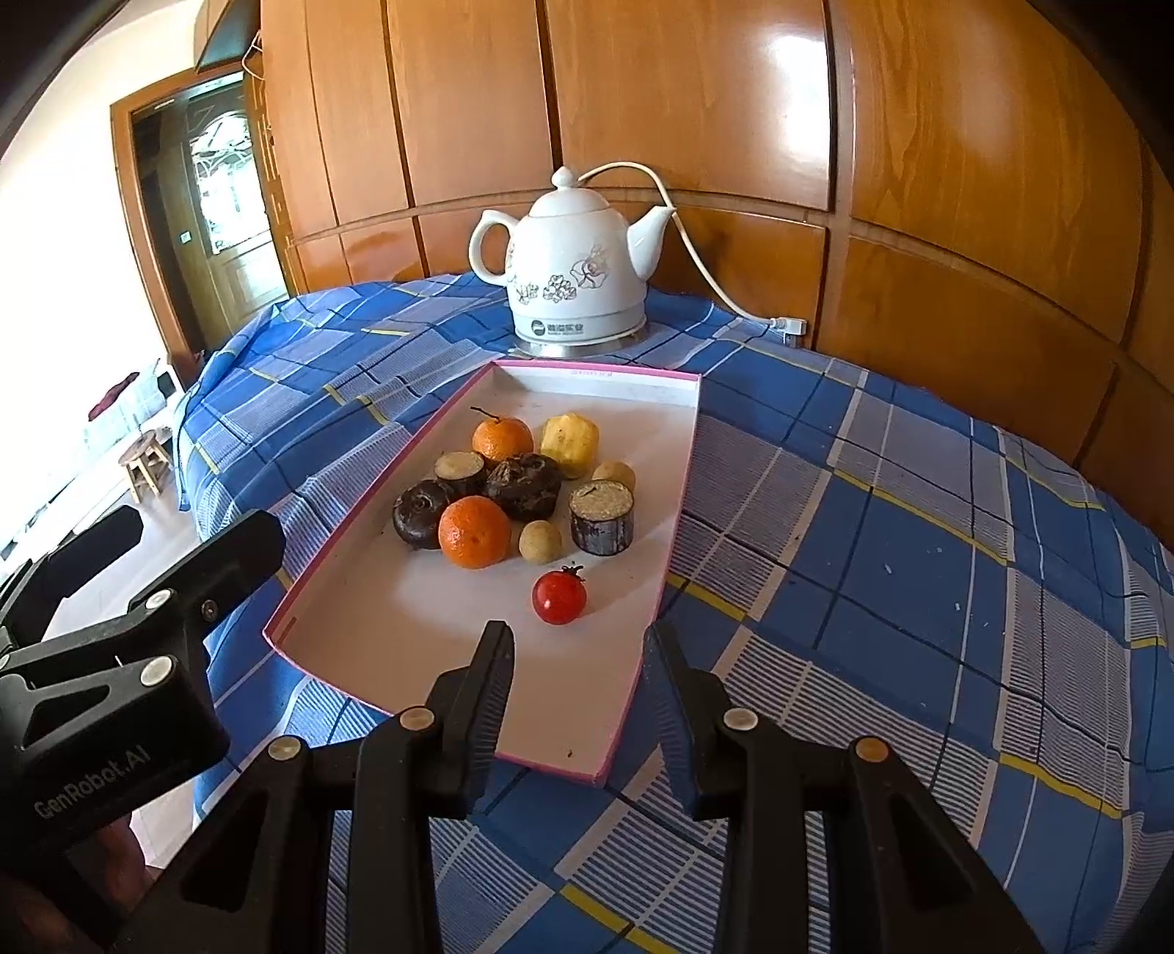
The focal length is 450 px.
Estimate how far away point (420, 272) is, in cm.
83.5
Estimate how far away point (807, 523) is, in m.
0.267
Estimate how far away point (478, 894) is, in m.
0.136
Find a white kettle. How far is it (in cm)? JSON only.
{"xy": [571, 268], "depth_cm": 38.6}
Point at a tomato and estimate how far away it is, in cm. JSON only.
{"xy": [560, 596], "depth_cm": 20.9}
